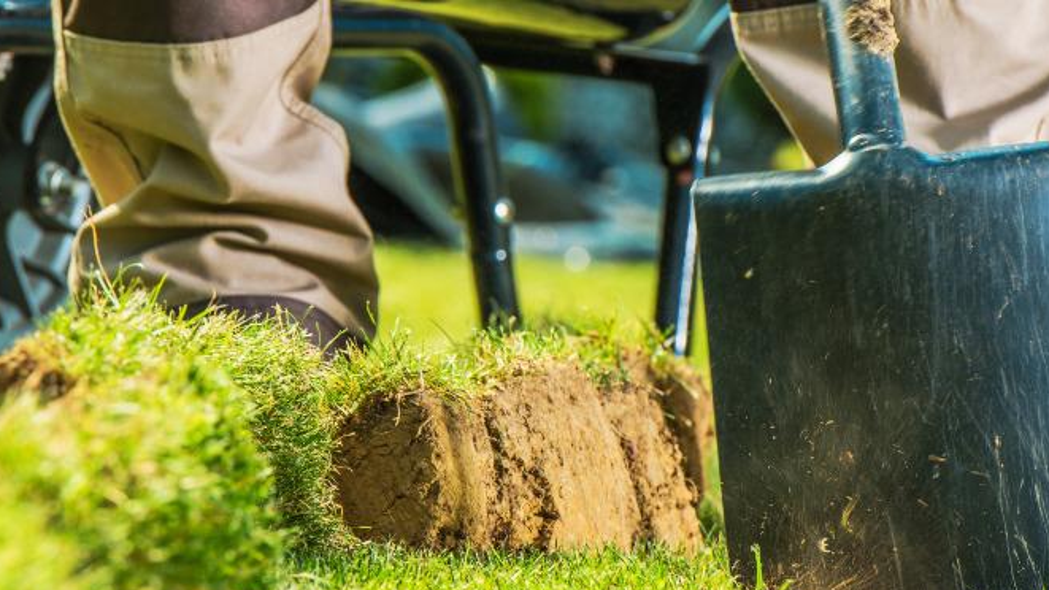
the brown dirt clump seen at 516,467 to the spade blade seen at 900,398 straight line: 0.242 meters
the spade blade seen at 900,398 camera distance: 1.107 meters
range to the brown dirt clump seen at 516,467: 1.222 meters
